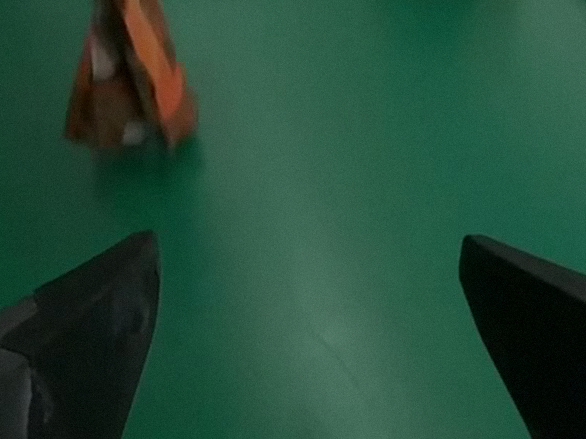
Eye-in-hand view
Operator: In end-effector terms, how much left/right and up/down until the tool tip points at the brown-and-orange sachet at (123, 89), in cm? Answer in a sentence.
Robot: 8.0 centimetres to the left and 0.8 centimetres up should do it.
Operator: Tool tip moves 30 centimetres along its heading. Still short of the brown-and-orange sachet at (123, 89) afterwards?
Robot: No
